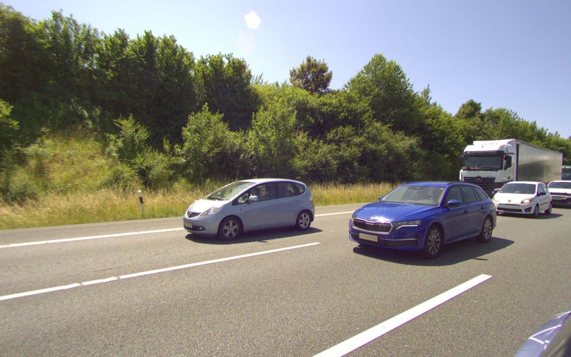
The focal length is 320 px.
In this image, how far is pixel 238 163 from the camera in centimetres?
2081

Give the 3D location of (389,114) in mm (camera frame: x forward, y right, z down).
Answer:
(36261, 11835, -7000)

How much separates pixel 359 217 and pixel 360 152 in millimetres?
21186

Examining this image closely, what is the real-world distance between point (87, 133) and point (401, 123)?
30486 millimetres

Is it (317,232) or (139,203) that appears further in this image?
(139,203)

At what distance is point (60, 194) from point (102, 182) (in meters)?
1.65

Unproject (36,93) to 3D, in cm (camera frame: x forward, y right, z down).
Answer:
(1882, -1476, -485)

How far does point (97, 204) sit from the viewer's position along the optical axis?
11655 mm

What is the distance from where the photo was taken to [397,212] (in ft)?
20.4

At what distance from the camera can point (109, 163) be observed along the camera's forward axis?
56.2 feet

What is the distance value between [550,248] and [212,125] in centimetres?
1797

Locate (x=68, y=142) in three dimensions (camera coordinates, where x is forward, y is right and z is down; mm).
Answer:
(17316, -11827, -1874)

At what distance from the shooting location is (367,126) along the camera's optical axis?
29.3 m

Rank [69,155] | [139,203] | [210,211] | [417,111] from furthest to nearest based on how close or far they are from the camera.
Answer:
[417,111] > [69,155] > [139,203] > [210,211]

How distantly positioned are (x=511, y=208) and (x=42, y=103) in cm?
2563

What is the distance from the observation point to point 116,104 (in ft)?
73.2

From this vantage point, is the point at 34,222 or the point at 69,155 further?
the point at 69,155

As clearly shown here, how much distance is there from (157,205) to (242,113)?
561 inches

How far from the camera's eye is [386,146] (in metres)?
28.9

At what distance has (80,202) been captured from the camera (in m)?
11.4

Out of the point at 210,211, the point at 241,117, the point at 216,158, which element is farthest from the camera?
the point at 241,117

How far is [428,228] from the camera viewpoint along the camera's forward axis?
5976 mm

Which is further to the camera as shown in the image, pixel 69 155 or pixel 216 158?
pixel 216 158
